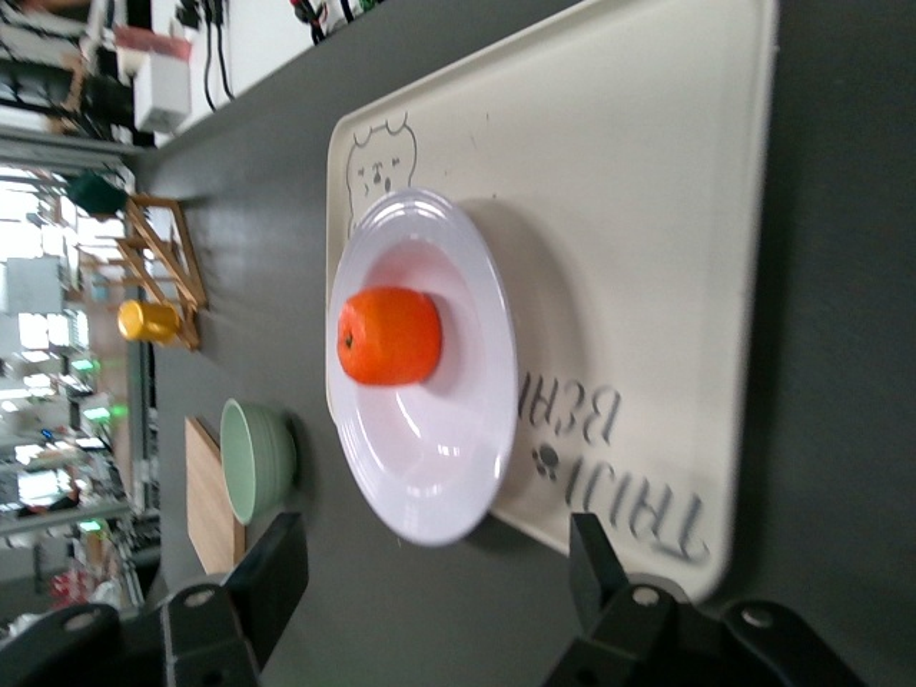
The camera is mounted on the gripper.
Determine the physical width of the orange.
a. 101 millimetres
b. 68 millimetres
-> b.
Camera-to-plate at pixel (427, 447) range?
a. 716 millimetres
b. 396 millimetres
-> b.
